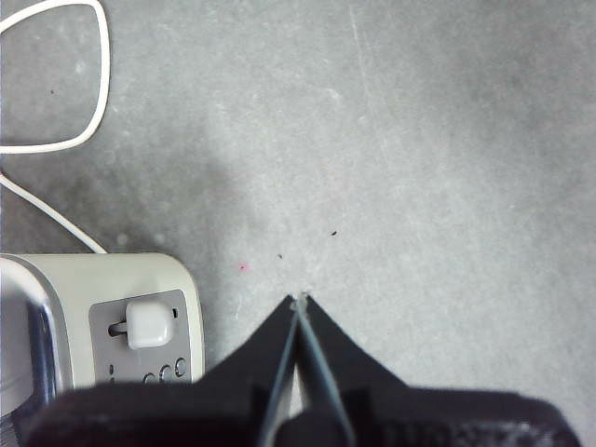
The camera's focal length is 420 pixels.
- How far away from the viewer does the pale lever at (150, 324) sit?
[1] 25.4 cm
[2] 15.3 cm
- 1
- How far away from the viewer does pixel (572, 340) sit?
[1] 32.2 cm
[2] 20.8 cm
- 1
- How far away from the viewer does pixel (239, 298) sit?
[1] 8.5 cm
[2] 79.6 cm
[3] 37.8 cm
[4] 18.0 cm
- 3
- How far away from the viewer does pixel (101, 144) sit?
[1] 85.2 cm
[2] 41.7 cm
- 2
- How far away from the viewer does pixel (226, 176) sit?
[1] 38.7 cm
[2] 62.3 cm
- 1
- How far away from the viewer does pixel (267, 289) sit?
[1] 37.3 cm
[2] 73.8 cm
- 1
